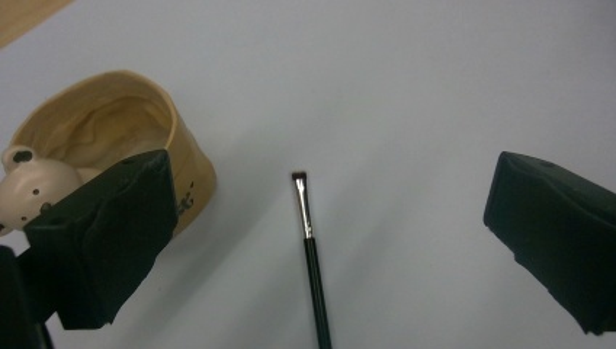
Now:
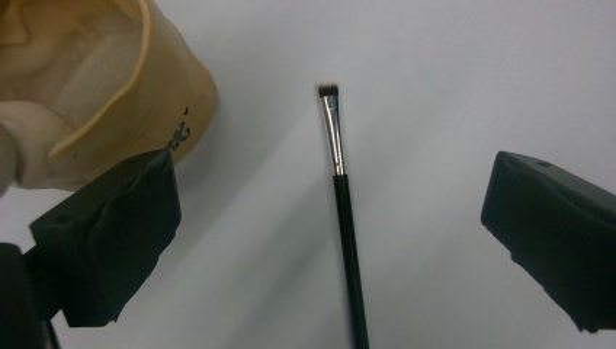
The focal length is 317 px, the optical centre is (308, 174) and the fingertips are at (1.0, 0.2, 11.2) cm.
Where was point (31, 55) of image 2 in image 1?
[92, 152]
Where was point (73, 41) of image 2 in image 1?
[119, 143]
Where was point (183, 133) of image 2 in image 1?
[188, 202]
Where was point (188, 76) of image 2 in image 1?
[195, 160]
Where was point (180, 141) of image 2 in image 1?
[185, 208]
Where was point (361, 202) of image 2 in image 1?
[328, 260]
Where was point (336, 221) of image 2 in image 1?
[306, 274]
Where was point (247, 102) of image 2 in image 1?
[239, 186]
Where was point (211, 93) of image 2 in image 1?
[211, 177]
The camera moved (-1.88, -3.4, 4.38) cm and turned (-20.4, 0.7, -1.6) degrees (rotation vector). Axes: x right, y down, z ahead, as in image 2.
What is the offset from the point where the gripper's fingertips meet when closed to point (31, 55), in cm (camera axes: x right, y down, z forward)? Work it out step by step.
In image 1: (92, 152)
Lens distortion: small
With the camera's turn undone = (92, 152) rotated by (20.4, -0.7, 1.6) degrees = (67, 22)
Parallax in x = 67 - 31 = 36 px
Pixels from centre = 67 - 308 = -241 px
Depth = (focal length · move right - pixels from centre · move ahead) / parallax = (317 · (-1.88) - (-241) · 4.38) / 36 = (-595.96 - (-1055.58)) / 36 = 459.62 / 36 = 12.8 cm
Right of the camera = (x - centre x) · depth / focal length = (31 - 308) · 12.8 / 317 = -11.2 cm
Down from the camera = (y - centre y) · depth / focal length = (55 - 174) · 12.8 / 317 = -4.8 cm
Offset = (right, down, depth) - fingertips = (-11.2, -4.8, 12.8) - (1.0, 0.2, 11.2) = (-12.2, -5.0, 1.6) cm
Would the fingertips close on that exact spot? no
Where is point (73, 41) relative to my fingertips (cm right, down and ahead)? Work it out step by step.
In image 1: (119, 143)
Lens distortion: small
With the camera's turn undone = (119, 143) rotated by (20.4, -0.7, 1.6) degrees = (95, 12)
Parallax in y = 12 - 41 = -29 px
Pixels from centre = 12 - 174 = -162 px
Depth = (focal length · move down - pixels from centre · move ahead) / parallax = (317 · (-3.4) - (-162) · 4.38) / (-29) = (-1077.8 - (-709.56)) / (-29) = -368.24 / (-29) = 12.7 cm
Right of the camera ≈ -9.5 cm
Down from the camera ≈ -5.5 cm
Offset = (right, down, depth) - fingertips = (-9.5, -5.5, 12.7) - (1.0, 0.2, 11.2) = (-10.5, -5.7, 1.5) cm
Would the fingertips close on that exact spot? no
